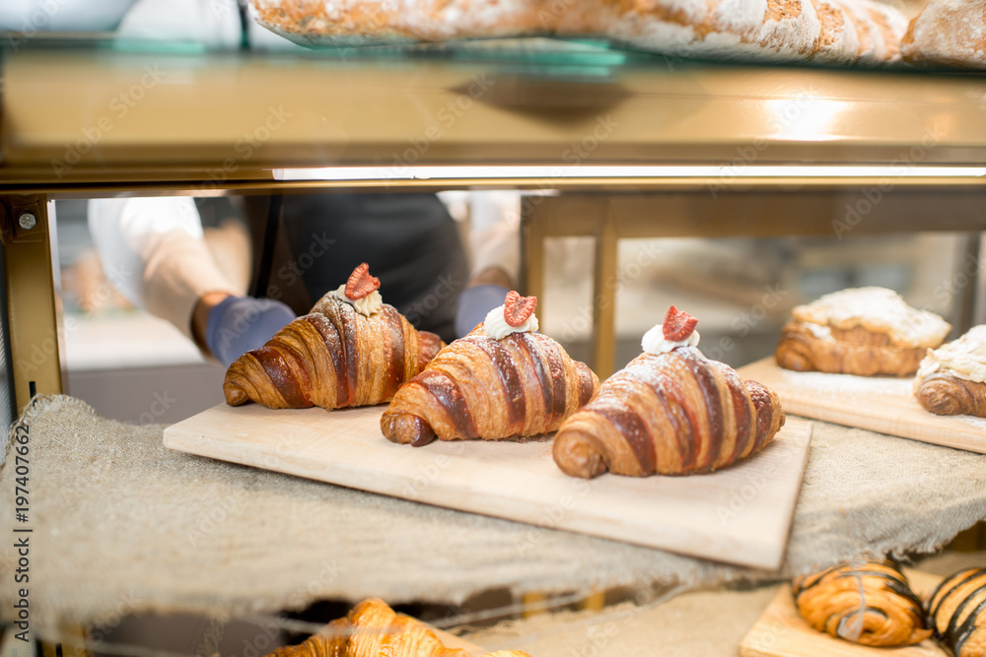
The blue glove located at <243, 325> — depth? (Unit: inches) 30.1 inches
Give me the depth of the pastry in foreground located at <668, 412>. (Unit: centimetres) 52.8 centimetres
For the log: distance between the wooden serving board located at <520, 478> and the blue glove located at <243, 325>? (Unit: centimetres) 35.3 centimetres
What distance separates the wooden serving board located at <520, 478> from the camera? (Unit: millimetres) 538 millimetres
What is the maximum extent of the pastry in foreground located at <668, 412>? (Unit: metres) 0.145 metres
